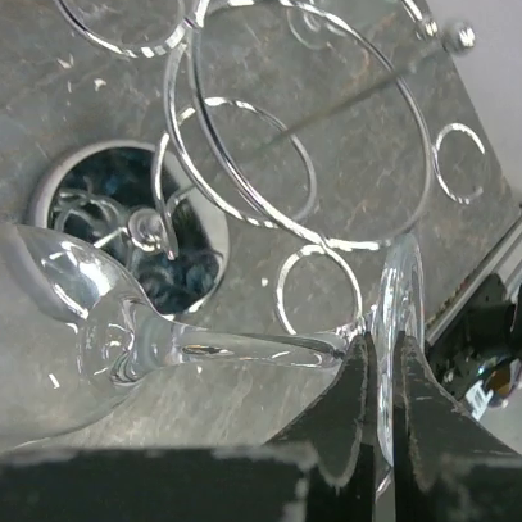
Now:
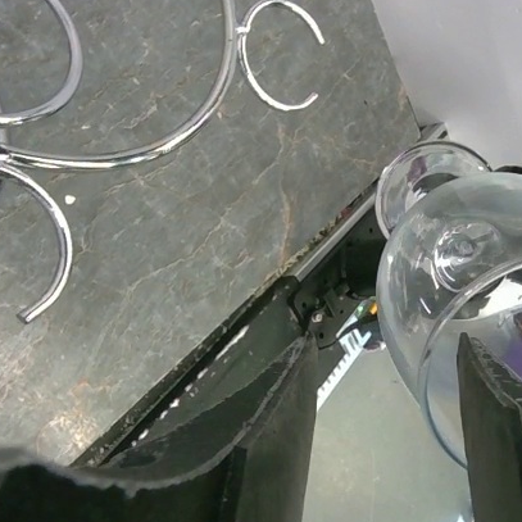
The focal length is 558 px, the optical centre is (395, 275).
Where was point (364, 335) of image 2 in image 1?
[487, 394]
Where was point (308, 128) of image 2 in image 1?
[430, 214]
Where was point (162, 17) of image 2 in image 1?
[321, 137]
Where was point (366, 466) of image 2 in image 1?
hidden
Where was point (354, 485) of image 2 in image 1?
out of view
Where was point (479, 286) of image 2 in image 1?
moved
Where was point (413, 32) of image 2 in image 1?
[508, 125]
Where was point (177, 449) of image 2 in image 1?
on the gripper
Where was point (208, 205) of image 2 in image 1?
[359, 282]
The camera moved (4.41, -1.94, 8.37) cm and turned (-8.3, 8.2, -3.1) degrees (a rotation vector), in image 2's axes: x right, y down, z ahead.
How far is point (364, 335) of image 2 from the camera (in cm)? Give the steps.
Match in image 1: (487, 394)
Lens distortion: small
Corrected for the turn = (487, 394) rotated by (8.3, -8.2, 3.1) degrees = (401, 313)
Shift in x = 401 - 364 = 37 px
Pixels from centre = 401 - 395 = 6 px
Depth = (focal length * move right - pixels from centre * move ahead) / shift = (558 * 4.41 - 6 * 8.37) / 37 = (2460.78 - 50.22) / 37 = 2410.56 / 37 = 65.2 cm
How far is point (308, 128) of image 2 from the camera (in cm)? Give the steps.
Match in image 1: (430, 214)
Lens distortion: small
Corrected for the turn = (430, 214) rotated by (8.3, -8.2, 3.1) degrees = (355, 130)
Shift in x = 355 - 308 = 47 px
Pixels from centre = 355 - 395 = -40 px
Depth = (focal length * move right - pixels from centre * move ahead) / shift = (558 * 4.41 - (-40) * 8.37) / 47 = (2460.78 - (-334.8)) / 47 = 2795.58 / 47 = 59.5 cm
